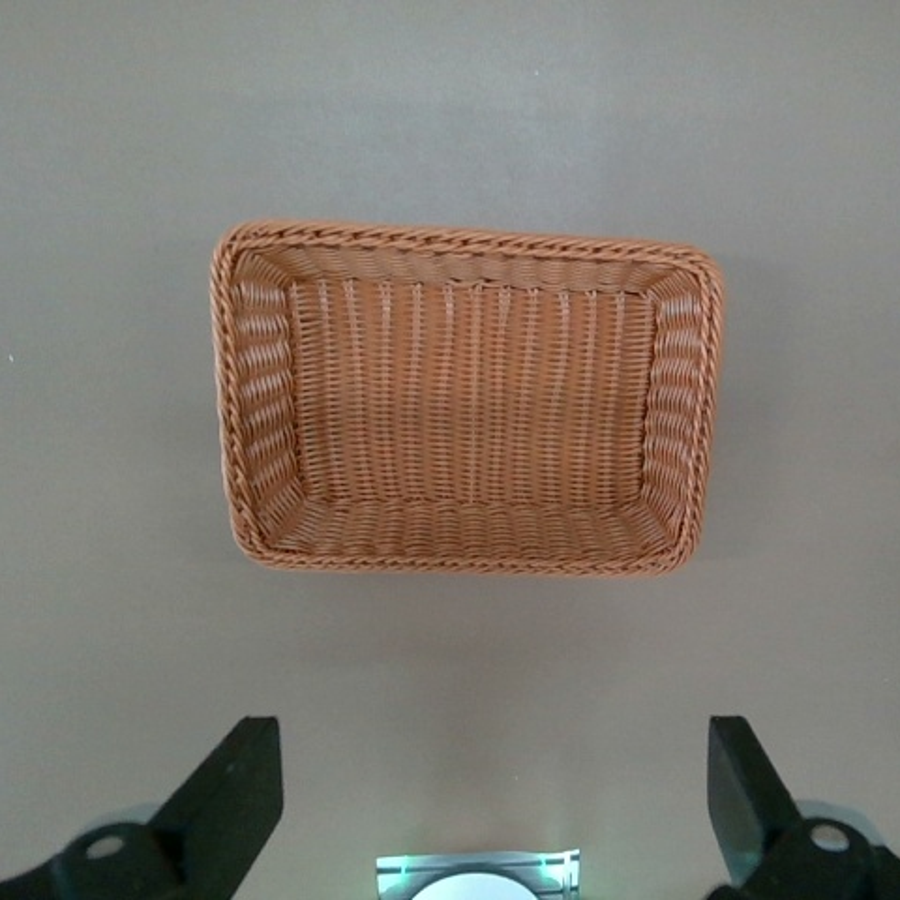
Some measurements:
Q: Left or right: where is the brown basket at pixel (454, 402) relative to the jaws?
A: left
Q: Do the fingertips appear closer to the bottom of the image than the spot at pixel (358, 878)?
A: no
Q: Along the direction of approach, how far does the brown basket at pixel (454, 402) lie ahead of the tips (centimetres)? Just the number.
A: 40.6
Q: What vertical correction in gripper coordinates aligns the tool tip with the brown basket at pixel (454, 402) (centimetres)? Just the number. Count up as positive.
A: 7.0
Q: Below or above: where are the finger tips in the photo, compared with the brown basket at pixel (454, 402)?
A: below
